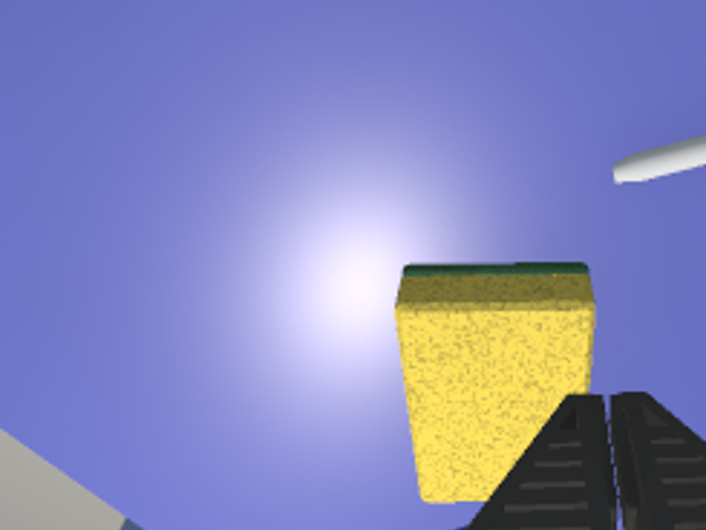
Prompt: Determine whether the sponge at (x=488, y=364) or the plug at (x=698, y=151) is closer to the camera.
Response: the plug

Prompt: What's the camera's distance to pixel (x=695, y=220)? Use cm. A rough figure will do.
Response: approx. 20 cm

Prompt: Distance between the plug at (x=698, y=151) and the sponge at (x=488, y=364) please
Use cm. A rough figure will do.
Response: approx. 9 cm

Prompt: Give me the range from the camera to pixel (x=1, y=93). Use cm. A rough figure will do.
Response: approx. 22 cm

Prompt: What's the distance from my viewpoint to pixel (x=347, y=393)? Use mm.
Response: approx. 265 mm

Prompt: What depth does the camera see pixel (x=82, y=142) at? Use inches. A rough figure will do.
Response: approx. 9 in

